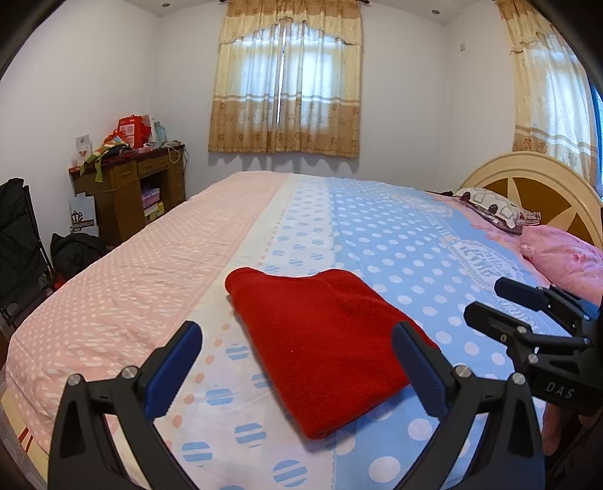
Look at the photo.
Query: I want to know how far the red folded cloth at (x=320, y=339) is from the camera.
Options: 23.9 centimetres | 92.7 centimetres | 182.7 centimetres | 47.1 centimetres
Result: 23.9 centimetres
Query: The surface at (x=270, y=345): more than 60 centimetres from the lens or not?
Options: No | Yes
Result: No
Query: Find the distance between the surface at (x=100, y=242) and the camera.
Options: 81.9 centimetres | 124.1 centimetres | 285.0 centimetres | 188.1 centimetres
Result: 124.1 centimetres
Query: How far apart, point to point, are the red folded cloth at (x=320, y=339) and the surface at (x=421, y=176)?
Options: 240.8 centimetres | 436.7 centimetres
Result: 240.8 centimetres
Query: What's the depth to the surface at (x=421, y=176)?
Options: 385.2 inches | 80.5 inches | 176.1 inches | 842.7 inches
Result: 80.5 inches
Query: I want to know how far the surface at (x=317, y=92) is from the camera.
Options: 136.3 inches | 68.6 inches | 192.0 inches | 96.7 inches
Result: 68.6 inches
